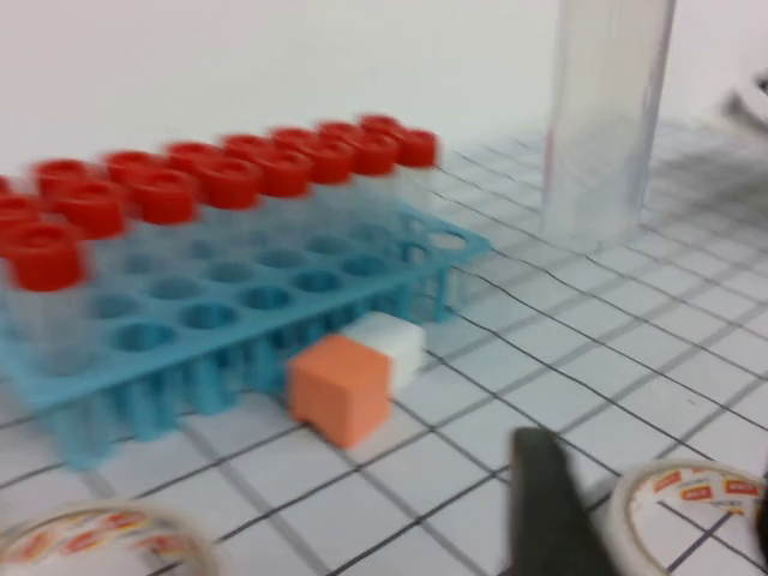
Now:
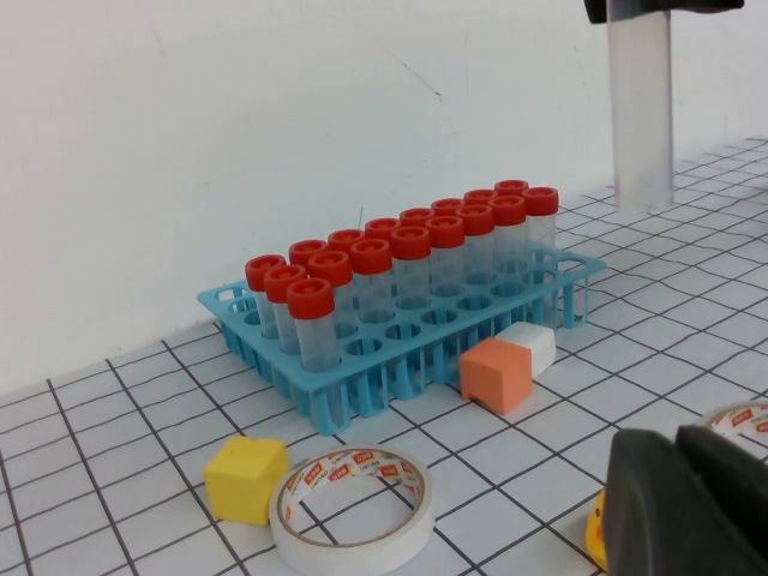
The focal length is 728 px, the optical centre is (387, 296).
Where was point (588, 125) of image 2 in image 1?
[472, 73]
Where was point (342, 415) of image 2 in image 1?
[99, 441]
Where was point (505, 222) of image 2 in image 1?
[368, 170]
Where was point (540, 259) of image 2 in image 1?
[409, 228]
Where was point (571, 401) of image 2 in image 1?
[441, 434]
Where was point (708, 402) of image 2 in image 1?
[617, 449]
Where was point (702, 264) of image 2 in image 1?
[594, 255]
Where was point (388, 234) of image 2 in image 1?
[198, 166]
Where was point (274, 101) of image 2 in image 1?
out of view
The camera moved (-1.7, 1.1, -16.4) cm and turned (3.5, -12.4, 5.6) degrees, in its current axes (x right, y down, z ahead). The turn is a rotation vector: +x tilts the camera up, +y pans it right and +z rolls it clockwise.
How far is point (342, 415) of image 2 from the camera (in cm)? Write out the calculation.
Same point in image 1: (99, 441)
Lens distortion: small
Corrected for the turn = (99, 441) rotated by (-3.5, 12.4, -5.6) degrees = (283, 497)
Shift in y = 497 - 415 = 82 px
Pixels from centre = 497 - 296 = 201 px
Depth = (focal length × move down - pixels from centre × move ahead) / shift = (728 × 1.1 - 201 × (-16.4)) / 82 = (800.8 - (-3296.4)) / 82 = 4097.2 / 82 = 50.0 cm
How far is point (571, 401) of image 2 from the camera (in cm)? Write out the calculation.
Same point in image 1: (441, 434)
Lens distortion: small
Corrected for the turn = (441, 434) rotated by (-3.5, 12.4, -5.6) degrees = (623, 474)
Shift in y = 474 - 401 = 73 px
Pixels from centre = 474 - 296 = 178 px
Depth = (focal length × move down - pixels from centre × move ahead) / shift = (728 × 1.1 - 178 × (-16.4)) / 73 = (800.8 - (-2919.2)) / 73 = 3720 / 73 = 51.0 cm
